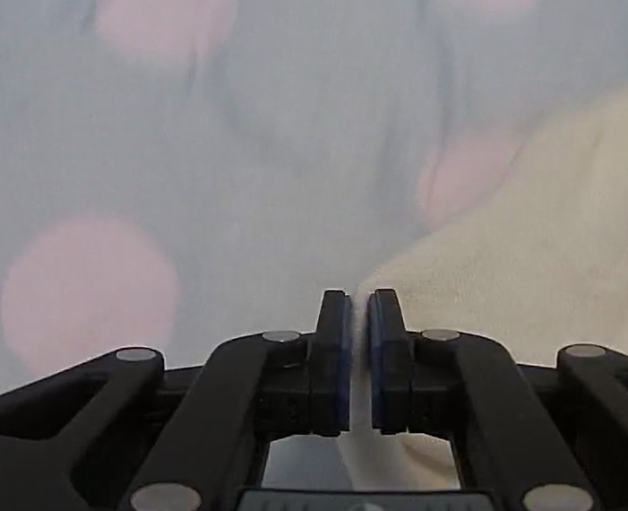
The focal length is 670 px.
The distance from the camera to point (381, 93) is 290 mm.
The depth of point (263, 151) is 273 mm.
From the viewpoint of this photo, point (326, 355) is 107 mm away.
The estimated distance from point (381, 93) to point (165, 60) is 98 mm.
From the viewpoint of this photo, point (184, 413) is 82 mm away.
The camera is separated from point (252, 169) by 269 mm.
